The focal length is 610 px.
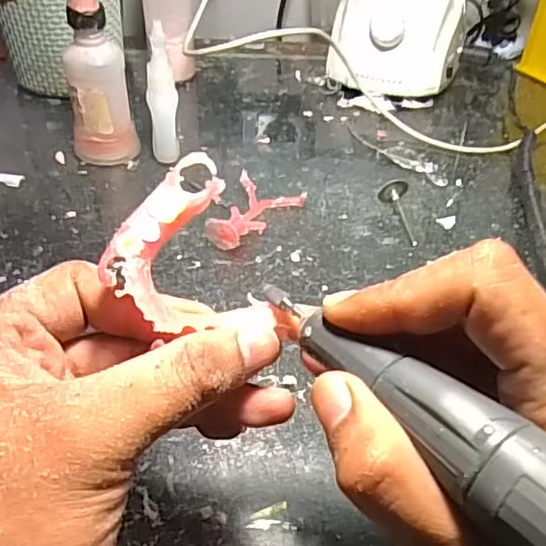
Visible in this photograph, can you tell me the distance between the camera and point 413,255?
1.219 ft

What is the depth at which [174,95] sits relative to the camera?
1.347ft

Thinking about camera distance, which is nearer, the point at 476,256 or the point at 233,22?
the point at 476,256

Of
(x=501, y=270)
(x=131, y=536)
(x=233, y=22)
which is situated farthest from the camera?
(x=233, y=22)

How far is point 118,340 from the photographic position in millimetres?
204

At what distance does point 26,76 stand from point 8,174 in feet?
0.389

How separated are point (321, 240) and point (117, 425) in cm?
24.0

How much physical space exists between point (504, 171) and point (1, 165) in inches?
13.77

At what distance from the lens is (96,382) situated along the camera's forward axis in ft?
0.549

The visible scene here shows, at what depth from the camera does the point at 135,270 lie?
0.593 ft

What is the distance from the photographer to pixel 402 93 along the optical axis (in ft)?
1.653

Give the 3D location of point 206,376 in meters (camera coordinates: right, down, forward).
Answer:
(-0.019, 0.030, 0.173)

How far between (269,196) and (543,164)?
0.215 m

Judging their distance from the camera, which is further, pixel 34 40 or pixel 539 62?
pixel 539 62

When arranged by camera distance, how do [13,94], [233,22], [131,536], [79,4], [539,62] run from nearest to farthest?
1. [131,536]
2. [79,4]
3. [13,94]
4. [539,62]
5. [233,22]

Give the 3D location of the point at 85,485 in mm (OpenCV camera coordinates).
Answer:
(-47, 53, 152)

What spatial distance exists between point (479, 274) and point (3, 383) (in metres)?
0.128

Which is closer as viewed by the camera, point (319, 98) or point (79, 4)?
point (79, 4)

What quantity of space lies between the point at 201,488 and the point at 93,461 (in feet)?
0.355

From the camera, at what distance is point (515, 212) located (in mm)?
410

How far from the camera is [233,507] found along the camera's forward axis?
245mm

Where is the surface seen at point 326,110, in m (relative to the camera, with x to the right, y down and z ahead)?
(0.044, -0.132, 0.503)

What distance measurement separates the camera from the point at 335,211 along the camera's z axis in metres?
0.402
